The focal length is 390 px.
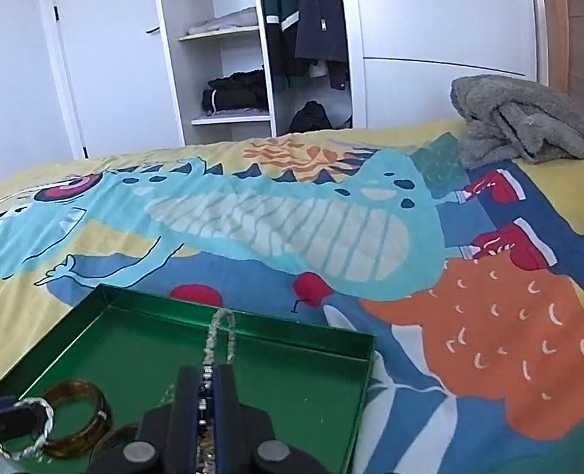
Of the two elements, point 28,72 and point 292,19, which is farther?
point 28,72

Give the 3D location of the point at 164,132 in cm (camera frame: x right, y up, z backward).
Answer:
(-72.8, 62.7, -214.0)

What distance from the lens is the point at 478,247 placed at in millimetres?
458

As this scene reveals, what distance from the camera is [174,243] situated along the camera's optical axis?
52.6 cm

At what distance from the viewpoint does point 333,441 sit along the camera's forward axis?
25.9 centimetres

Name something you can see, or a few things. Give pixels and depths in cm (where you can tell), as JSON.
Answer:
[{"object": "silver chain necklace", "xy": [205, 416]}, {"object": "bedspread", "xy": [496, 353], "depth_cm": 29.3}, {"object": "green tray", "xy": [313, 340], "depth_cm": 33.7}, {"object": "amber bangle", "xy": [79, 416]}, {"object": "twisted silver bangle", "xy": [48, 418]}]

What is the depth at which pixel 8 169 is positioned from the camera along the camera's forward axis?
1789mm

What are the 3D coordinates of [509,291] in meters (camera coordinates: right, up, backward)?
(0.230, -0.049, -0.356)

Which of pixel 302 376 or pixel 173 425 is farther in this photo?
pixel 302 376

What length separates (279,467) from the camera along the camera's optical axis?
0.07 m

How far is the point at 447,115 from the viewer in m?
1.30

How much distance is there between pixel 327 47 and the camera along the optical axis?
1.30 m

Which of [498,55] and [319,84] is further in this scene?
[319,84]

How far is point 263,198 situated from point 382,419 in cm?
45.6

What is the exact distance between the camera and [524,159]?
0.57m

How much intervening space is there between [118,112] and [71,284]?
2.03 meters

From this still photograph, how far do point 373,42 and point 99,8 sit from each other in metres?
1.64

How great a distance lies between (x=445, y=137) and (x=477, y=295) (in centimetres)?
59.1
